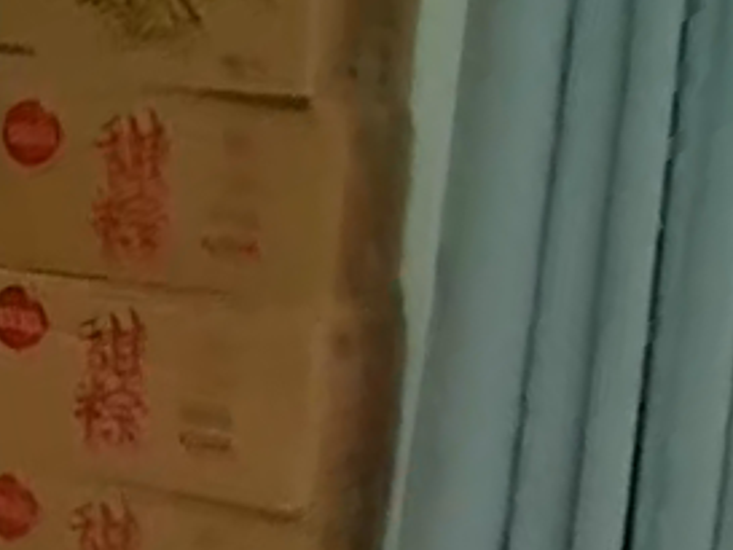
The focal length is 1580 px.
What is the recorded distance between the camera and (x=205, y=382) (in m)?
1.52

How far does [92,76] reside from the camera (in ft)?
4.99

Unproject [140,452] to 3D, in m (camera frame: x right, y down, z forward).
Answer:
(-0.221, 0.174, 1.539)

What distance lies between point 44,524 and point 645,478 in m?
0.59

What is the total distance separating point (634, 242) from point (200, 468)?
0.46 meters

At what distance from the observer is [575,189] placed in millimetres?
1511

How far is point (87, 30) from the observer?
1.53 m

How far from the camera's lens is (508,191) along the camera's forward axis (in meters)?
1.55

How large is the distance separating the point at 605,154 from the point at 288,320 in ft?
1.09

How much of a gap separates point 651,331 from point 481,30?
0.34 meters

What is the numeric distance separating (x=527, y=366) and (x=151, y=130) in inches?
16.78

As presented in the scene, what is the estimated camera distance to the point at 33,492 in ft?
5.20

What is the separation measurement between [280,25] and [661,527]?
580 mm

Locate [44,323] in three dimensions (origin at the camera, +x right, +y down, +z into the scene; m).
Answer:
(-0.322, 0.048, 1.560)

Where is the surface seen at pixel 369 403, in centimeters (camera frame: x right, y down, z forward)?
(0.3, 13.9, 171.4)

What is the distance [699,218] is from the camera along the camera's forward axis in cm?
146.0

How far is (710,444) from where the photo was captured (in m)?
1.45

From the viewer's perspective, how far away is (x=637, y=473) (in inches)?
58.52
